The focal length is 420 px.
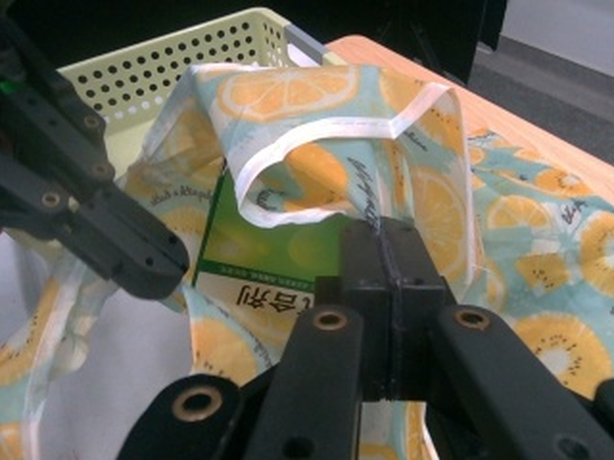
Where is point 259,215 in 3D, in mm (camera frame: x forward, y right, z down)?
(131, -14, -4)

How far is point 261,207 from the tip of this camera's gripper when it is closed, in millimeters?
41

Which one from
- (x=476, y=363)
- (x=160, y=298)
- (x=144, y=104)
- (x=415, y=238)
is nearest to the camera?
(x=476, y=363)

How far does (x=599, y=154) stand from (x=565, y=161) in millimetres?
1112

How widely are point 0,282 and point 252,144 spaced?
344mm

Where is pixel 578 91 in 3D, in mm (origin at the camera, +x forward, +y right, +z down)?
(1470, 1009, -517)

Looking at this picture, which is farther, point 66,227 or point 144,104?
point 144,104

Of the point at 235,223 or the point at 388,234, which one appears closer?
the point at 388,234

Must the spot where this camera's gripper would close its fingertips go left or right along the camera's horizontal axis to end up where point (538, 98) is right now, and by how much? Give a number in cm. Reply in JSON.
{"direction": "right", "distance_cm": 83.8}

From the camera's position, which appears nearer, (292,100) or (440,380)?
(440,380)

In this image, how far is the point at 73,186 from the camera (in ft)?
0.527

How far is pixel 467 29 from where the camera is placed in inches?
49.67

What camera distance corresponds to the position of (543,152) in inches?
16.14

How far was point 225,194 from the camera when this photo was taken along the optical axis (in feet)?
0.514

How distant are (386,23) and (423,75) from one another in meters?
1.037

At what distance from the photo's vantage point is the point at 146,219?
0.478 ft

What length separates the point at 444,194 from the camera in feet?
0.453

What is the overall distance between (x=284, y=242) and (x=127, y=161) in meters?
0.350

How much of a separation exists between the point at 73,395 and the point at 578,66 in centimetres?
180.2

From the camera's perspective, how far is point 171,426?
54 mm

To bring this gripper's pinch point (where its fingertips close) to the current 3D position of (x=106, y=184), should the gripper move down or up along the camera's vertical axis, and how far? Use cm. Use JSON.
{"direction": "up", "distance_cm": 2.3}

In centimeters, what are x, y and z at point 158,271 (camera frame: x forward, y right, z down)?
(14.4, -5.0, 1.4)

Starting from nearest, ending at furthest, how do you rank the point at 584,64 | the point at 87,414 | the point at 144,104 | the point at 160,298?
the point at 160,298 → the point at 87,414 → the point at 144,104 → the point at 584,64

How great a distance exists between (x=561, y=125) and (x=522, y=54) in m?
0.433

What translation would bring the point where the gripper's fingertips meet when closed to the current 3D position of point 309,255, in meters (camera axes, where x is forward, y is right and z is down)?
(0.037, -0.016, 0.003)

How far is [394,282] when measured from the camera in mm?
81

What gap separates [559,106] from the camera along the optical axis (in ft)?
4.687
